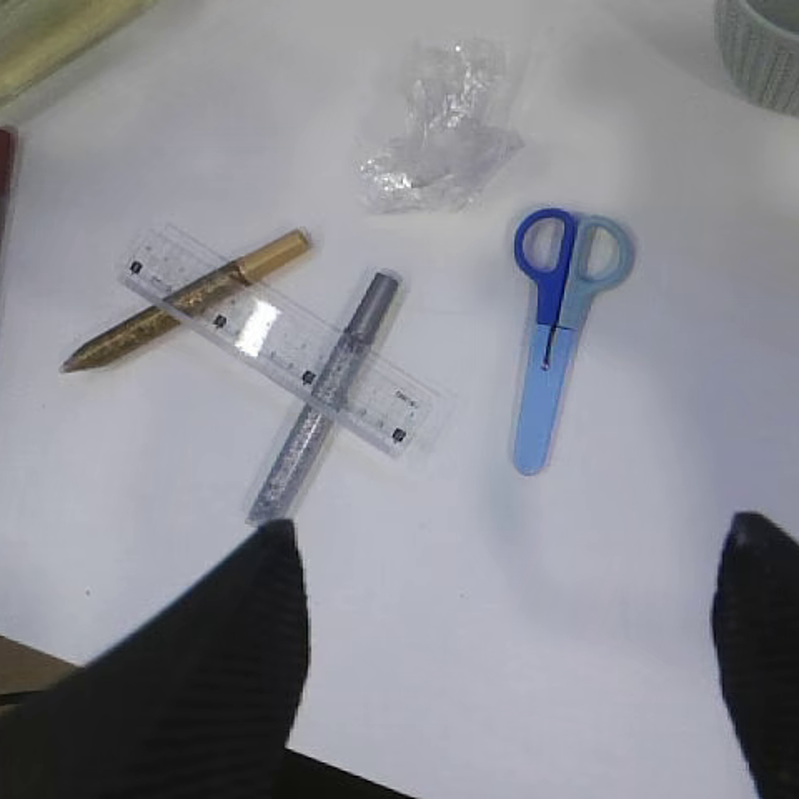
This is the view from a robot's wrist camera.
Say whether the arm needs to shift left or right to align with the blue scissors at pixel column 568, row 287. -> right
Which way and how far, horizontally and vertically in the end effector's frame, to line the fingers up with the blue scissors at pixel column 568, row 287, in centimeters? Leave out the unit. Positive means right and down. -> [3.3, 4.8]
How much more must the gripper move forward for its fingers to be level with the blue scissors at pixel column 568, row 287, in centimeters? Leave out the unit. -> 25.7
